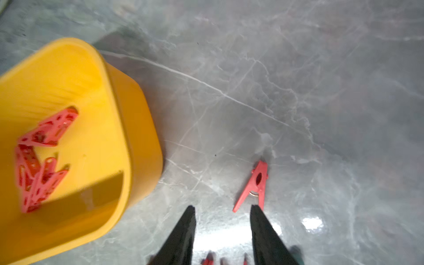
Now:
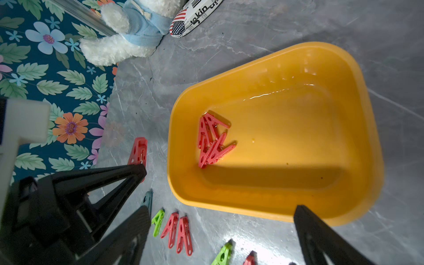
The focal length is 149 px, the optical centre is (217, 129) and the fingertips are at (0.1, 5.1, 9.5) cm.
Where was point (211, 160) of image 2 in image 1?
[36, 198]
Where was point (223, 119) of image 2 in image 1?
[48, 142]
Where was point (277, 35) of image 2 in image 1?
[82, 28]
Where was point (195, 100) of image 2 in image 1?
out of view
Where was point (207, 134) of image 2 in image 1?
[27, 165]
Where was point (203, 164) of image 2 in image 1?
[29, 206]
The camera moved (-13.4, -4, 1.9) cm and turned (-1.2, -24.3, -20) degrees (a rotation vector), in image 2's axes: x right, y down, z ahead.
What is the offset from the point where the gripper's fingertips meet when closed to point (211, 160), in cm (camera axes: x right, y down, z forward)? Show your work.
Match in image 1: (36, 198)
Lens distortion: small
Without the rotation = (36, 198) rotated by (1.2, 24.3, 20) degrees = (136, 137)
Disparity in x = 136 − 211 = -75 px
Pixels from centre = 136 − 217 = -81 px
Depth = (focal length × move right − pixels from centre × move ahead) / disparity = (149 × (-13.4) − (-81) × 1.9) / (-75) = (-1996.6 − (-153.9)) / (-75) = -1842.7 / (-75) = 24.6 cm
Right of the camera ≈ -1.0 cm
Down from the camera ≈ 4.9 cm
Offset = (right, down, depth) − fingertips = (-1.0, 4.9, 24.6) − (0.1, 5.1, 9.5) = (-1.1, -0.2, 15.1) cm
If I closed now, would that point be between the fingertips? no
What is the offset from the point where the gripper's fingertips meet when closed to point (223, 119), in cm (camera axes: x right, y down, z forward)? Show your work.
Match in image 1: (48, 142)
Lens distortion: small
Without the rotation = (48, 142) rotated by (1.2, 24.3, 20) degrees = (153, 102)
Disparity in x = 153 − 223 = -70 px
Pixels from centre = 153 − 217 = -64 px
Depth = (focal length × move right − pixels from centre × move ahead) / disparity = (149 × (-13.4) − (-64) × 1.9) / (-70) = (-1996.6 − (-121.6)) / (-70) = -1875 / (-70) = 26.8 cm
Right of the camera ≈ 1.1 cm
Down from the camera ≈ -1.6 cm
Offset = (right, down, depth) − fingertips = (1.1, -1.6, 26.8) − (0.1, 5.1, 9.5) = (1.0, -6.7, 17.3) cm
If I closed now, would that point be between the fingertips? no
